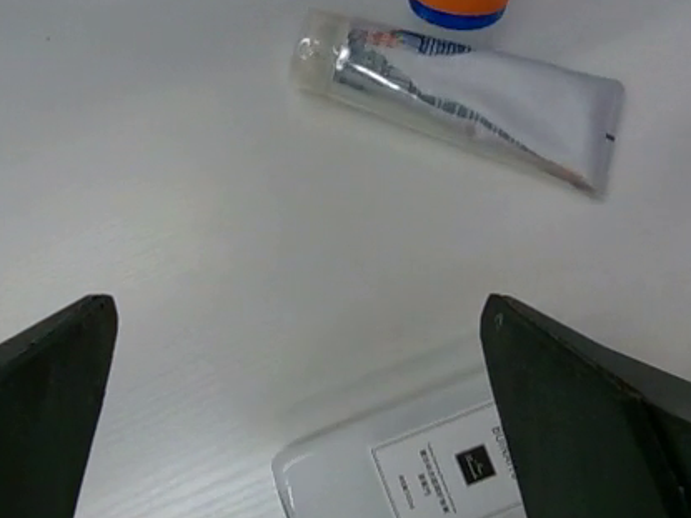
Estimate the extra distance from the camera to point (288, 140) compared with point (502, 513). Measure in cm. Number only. 8.6
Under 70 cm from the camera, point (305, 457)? yes
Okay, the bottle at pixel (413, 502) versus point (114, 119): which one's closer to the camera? bottle at pixel (413, 502)
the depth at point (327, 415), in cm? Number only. 36.0
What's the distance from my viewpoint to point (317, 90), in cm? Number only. 39.8
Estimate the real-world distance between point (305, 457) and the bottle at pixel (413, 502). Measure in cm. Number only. 5.4
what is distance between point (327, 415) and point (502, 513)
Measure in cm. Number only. 10.1
